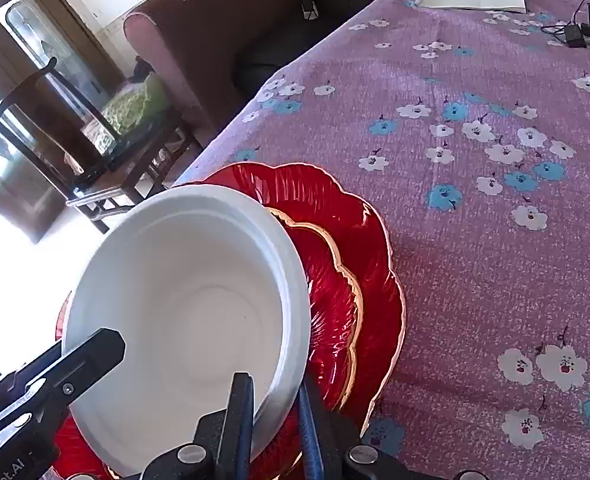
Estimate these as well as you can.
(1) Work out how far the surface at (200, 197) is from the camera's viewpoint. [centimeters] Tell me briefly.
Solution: The estimated depth of the surface at (200, 197) from the camera is 15.6 cm.
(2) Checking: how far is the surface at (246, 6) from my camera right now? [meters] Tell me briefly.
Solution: Relative to the camera, the surface at (246, 6) sits at a depth of 1.267 m.
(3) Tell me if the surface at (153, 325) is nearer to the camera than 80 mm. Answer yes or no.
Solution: no
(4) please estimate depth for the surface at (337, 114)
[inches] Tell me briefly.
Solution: The camera sees the surface at (337, 114) at a depth of 11.9 in.
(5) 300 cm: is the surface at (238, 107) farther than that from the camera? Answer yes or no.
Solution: no
